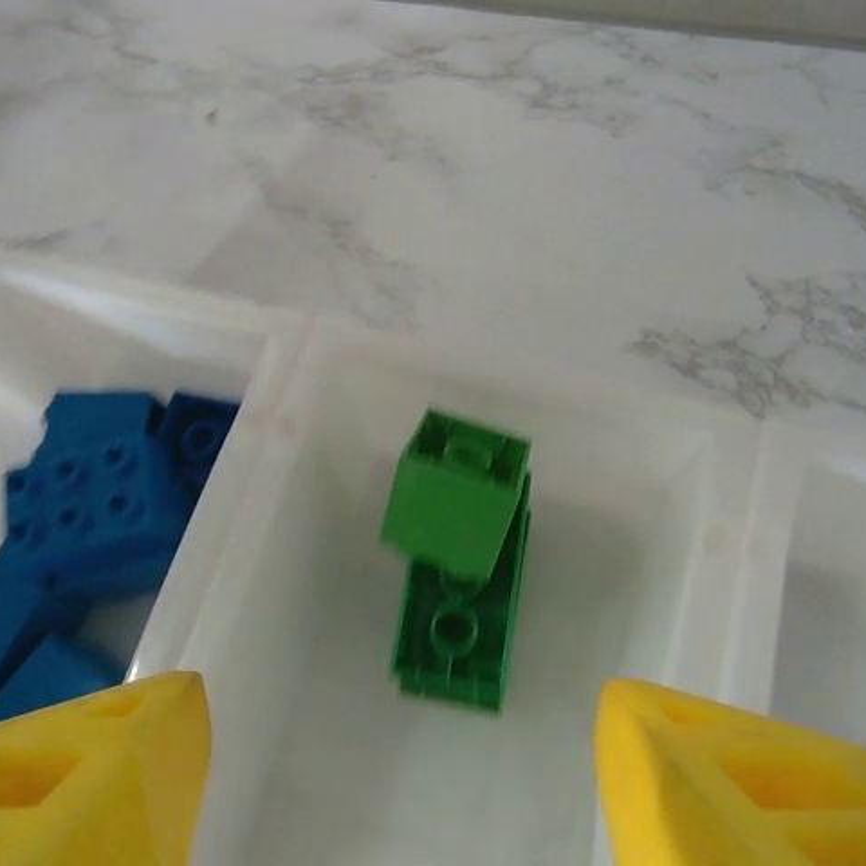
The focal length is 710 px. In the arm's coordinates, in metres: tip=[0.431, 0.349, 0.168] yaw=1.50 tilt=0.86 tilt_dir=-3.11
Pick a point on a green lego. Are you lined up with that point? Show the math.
Green lego: pixel (460, 473)
Spot straight below the gripper: (461, 741)
Error right in the picture ≈ 0.006 m
Error up in the picture ≈ 0.062 m
Picture right, in the arm's axes = (cos(yaw), sin(yaw)) = (cos(1.50), sin(1.50)) = (0.071, 0.997)
Picture up, in the arm's axes = (-sin(yaw), cos(yaw)) = (-0.997, 0.071)
Move = error right × picture right + error up × picture up = 0.006 × (0.071, 0.997) + 0.062 × (-0.997, 0.071) = (-0.061, 0.010) m
New position = tip + move = (0.431, 0.349) + (-0.061, 0.010) = (0.370, 0.359) m
Length of the move = √((-0.061)² + 0.010²) = 0.062 m
Lined up (within 0.02 m)? 0.062 ≥ 0.02, so no
